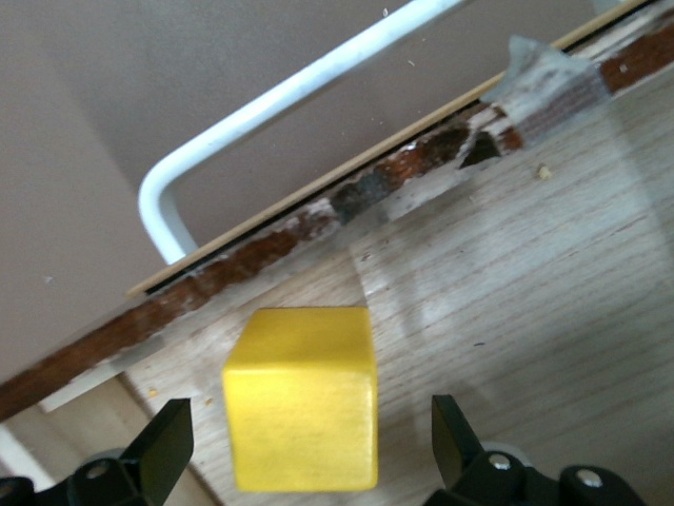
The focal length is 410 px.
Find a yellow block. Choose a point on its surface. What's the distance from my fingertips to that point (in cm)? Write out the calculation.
Where the fingertips would meet: pixel (312, 403), depth ≈ 16.4 cm
Yellow block: pixel (300, 368), depth ≈ 12.7 cm
Forward = object depth - fingertip depth = 12.7 - 16.4 = -3.7 cm
Right of the fingertips ≈ -0.1 cm
Down from the fingertips ≈ -2.4 cm
Straight-line distance = √(forward² + right² + down²) = √((-3.7)² + (-0.1)² + (-2.4)²) = 4.4 cm
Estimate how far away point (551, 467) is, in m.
0.194
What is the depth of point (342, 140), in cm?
26.3
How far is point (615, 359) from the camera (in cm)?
17.8
